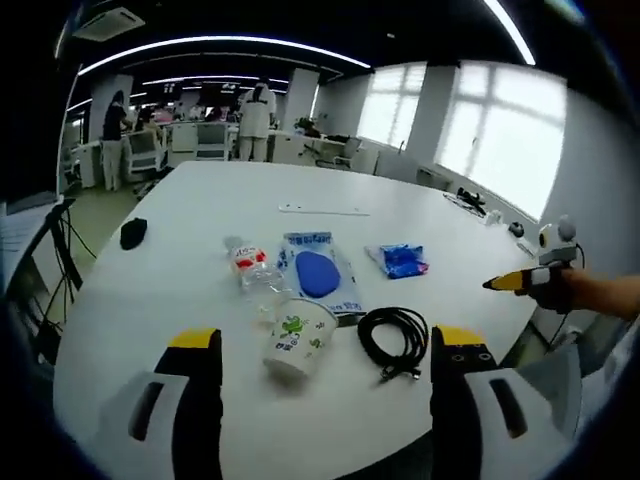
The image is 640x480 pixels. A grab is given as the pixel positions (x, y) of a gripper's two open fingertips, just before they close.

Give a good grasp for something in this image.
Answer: [[262, 334], [337, 351]]

